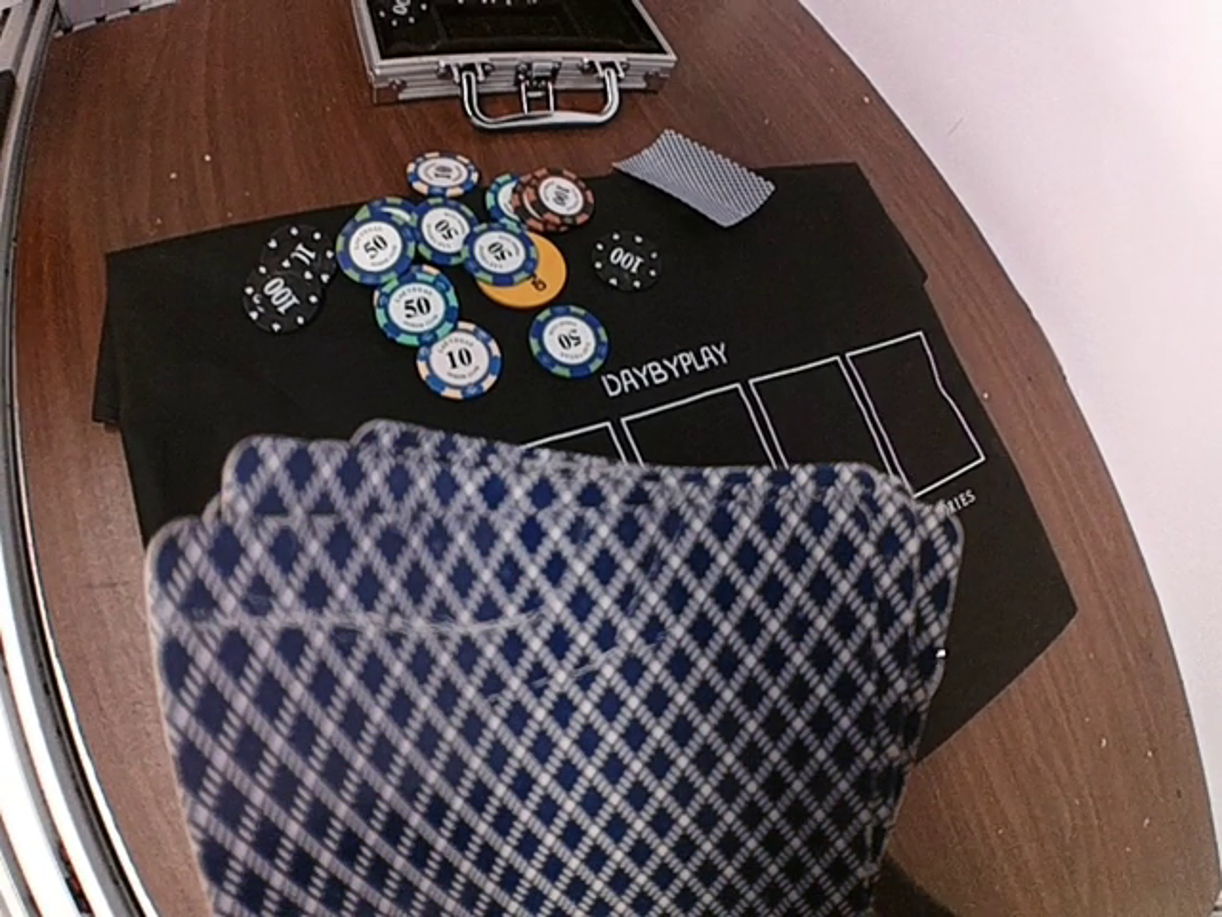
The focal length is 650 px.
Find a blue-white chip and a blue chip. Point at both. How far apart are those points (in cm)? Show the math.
Blue-white chip: at (569, 344), depth ≈ 31.6 cm
Blue chip: at (375, 247), depth ≈ 29.1 cm
Offset in the image plane ≈ 10.6 cm
Depth offset = 31.6 - 29.1 = 2.5 cm
Total distance = √(offset in the image plane² + depth offset²) = √(10.6² + 2.5²) = 10.9 cm
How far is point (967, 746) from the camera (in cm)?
31.5
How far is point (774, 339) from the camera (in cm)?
35.8
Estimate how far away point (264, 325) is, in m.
0.264
